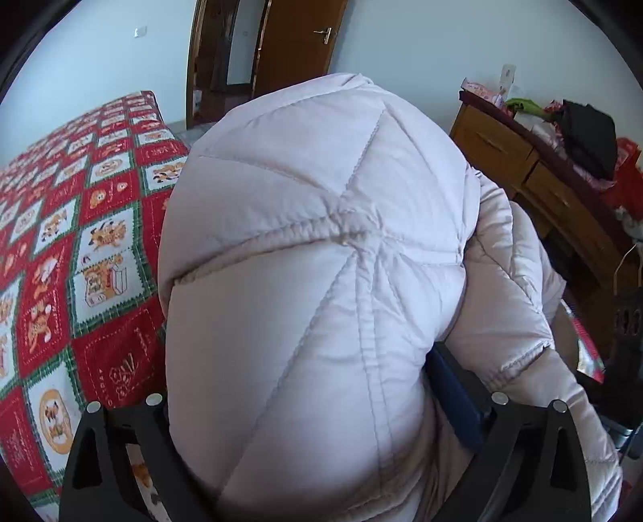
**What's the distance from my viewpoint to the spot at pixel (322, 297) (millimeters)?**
65

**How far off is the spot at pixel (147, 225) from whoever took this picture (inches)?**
7.5

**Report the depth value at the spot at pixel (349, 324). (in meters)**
0.066

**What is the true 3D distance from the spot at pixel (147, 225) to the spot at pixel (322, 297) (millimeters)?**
218

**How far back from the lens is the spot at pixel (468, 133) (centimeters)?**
67.6

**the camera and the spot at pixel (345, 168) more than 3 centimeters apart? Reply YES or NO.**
YES

